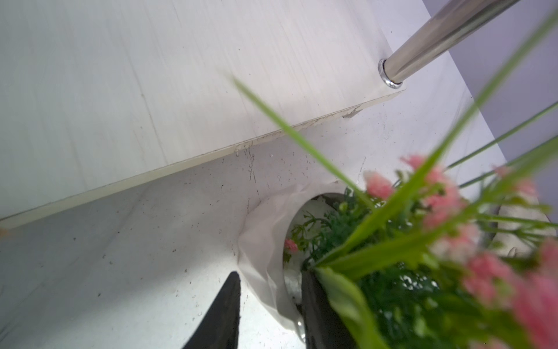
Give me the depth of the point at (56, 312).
Approximately 12.3 cm.
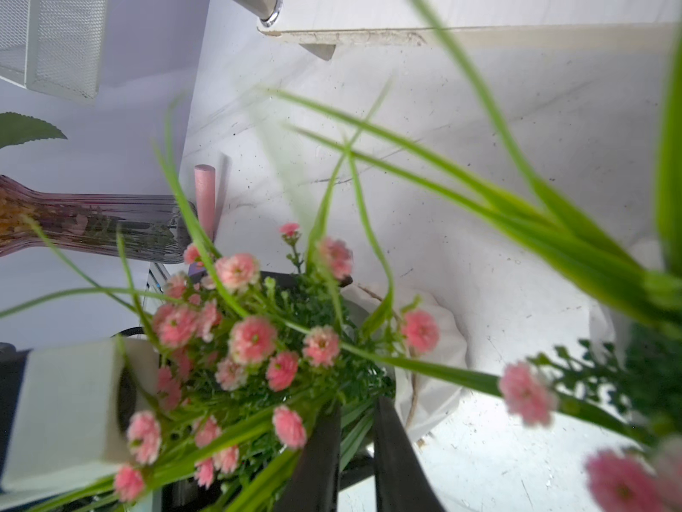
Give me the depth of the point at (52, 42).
Approximately 30.7 cm.
